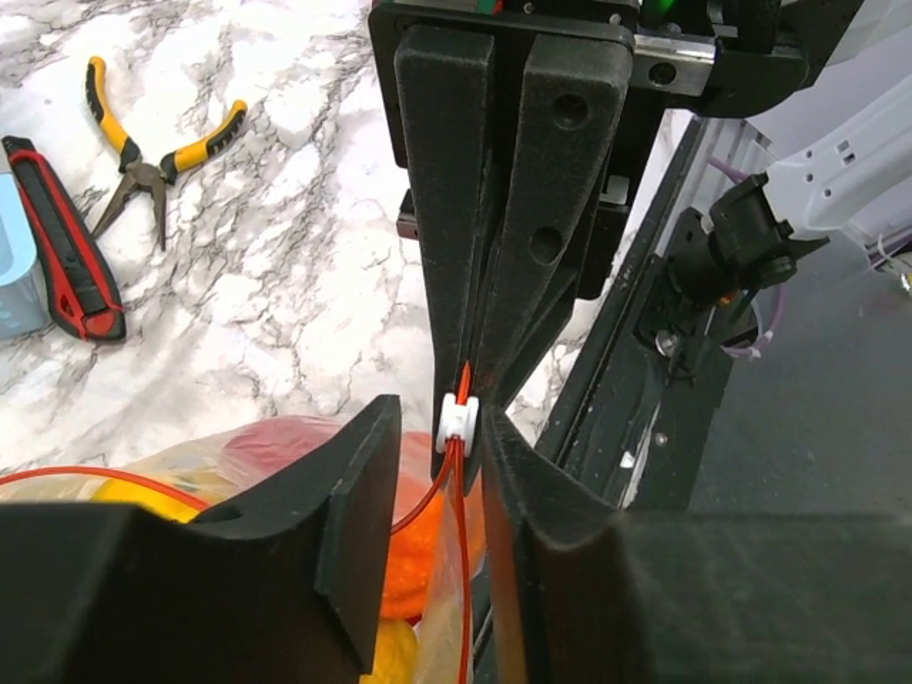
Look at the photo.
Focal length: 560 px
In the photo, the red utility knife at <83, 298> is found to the left of the gripper.
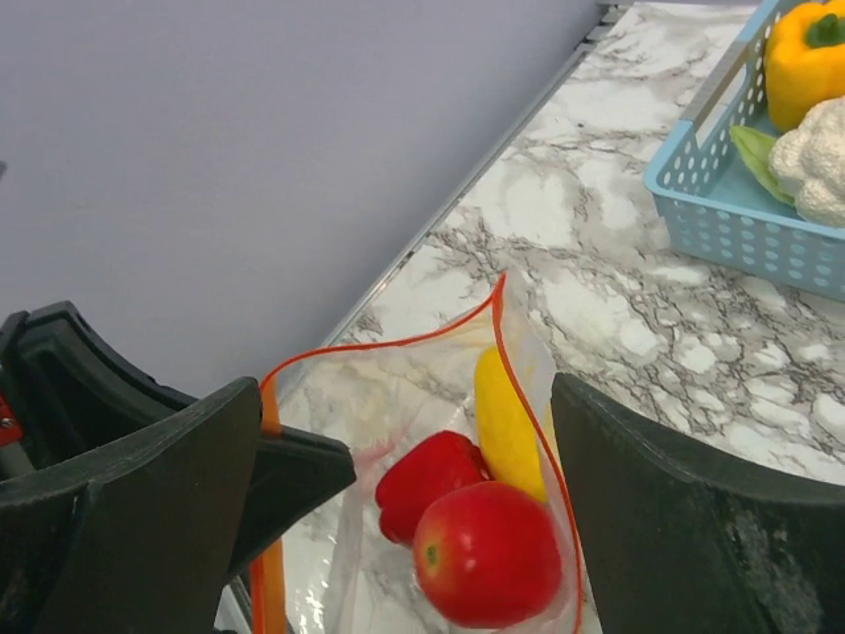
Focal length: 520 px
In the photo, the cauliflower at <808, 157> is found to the right of the gripper.
